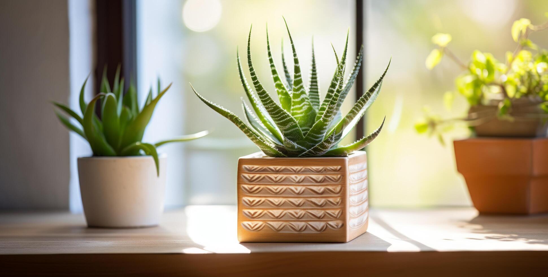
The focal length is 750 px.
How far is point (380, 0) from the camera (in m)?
0.961
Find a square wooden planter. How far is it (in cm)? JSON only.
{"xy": [302, 199], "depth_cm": 68.4}
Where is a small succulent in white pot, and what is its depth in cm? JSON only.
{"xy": [119, 157], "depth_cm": 78.7}
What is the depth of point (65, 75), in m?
0.927
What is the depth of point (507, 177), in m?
0.840
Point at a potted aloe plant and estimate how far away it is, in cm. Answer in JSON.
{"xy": [302, 156], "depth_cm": 70.3}
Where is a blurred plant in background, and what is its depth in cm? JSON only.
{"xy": [118, 120], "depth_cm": 79.1}
